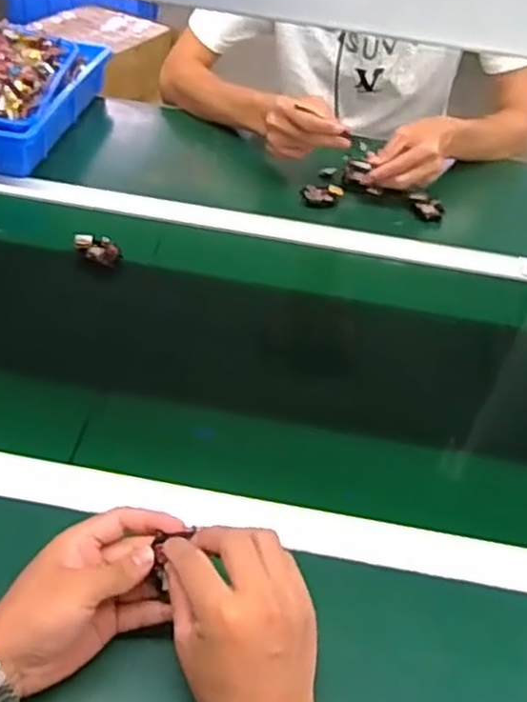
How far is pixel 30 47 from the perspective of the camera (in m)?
1.000

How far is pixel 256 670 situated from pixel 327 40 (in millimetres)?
947

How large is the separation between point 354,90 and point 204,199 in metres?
0.301

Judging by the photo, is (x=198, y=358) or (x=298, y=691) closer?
(x=298, y=691)

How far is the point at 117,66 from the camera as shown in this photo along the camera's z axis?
238.1 cm

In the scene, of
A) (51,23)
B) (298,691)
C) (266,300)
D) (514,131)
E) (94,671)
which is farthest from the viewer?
(51,23)

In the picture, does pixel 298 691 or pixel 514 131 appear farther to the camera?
pixel 514 131

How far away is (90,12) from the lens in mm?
2516

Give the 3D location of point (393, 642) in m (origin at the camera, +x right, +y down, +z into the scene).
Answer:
(0.094, 0.212, 0.511)

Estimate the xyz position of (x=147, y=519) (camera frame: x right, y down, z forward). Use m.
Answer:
(-0.077, 0.111, 0.461)

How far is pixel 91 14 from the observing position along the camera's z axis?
8.193 ft

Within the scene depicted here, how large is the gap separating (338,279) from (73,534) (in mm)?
820

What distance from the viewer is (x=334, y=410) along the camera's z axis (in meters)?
1.263

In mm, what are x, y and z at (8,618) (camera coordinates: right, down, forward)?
(-151, 158, 408)

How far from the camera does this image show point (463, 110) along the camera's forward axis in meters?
1.162

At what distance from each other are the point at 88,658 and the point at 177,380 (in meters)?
0.869

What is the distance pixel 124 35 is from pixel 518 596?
2.332m

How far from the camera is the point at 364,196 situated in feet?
3.134

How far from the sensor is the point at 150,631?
47.2 cm

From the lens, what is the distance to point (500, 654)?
503 millimetres

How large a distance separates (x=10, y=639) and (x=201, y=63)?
895 millimetres

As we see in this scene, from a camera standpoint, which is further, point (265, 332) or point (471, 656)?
point (265, 332)

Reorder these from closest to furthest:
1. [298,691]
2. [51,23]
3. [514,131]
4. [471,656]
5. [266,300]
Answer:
[298,691]
[471,656]
[514,131]
[266,300]
[51,23]
